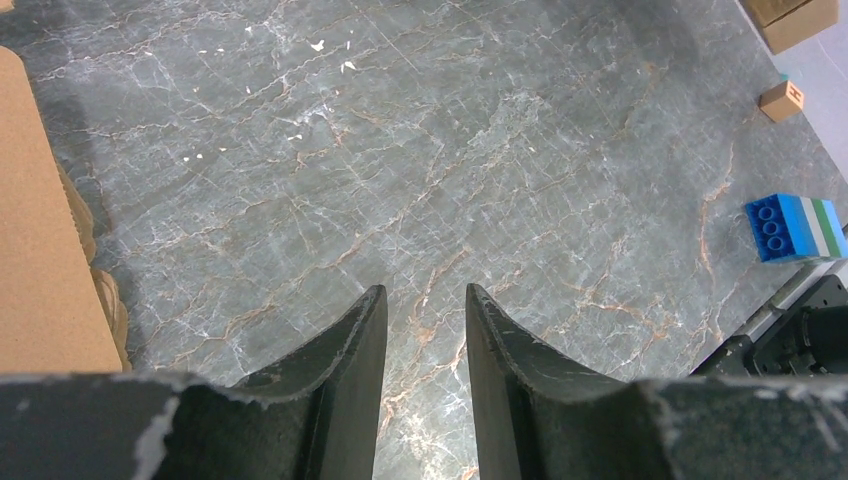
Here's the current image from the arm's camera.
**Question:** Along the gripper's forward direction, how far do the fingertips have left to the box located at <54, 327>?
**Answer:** Approx. 6 mm.

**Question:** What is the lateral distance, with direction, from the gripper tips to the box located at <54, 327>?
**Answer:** Something like 154 mm left.

